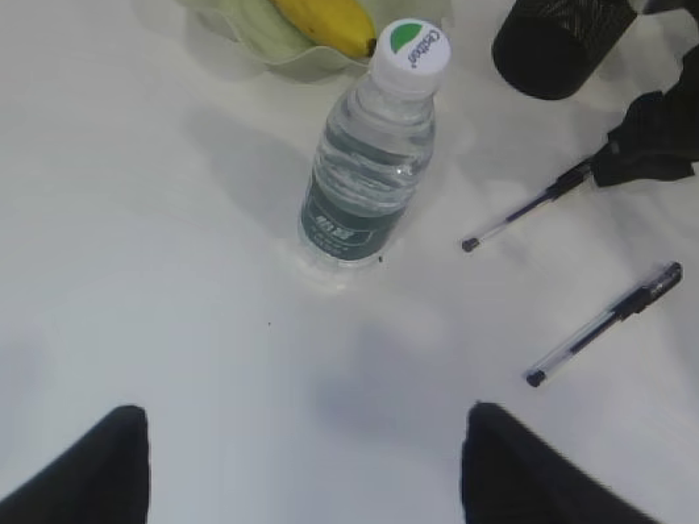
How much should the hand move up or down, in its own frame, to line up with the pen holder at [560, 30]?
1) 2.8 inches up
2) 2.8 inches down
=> 1)
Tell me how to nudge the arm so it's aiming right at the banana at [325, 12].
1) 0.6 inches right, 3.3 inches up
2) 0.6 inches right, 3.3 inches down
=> 1)
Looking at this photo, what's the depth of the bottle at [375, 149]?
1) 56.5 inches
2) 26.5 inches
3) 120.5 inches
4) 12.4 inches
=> 4)
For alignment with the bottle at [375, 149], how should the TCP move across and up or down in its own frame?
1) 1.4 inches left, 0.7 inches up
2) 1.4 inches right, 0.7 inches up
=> 2)
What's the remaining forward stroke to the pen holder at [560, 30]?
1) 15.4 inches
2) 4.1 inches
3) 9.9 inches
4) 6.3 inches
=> 1)
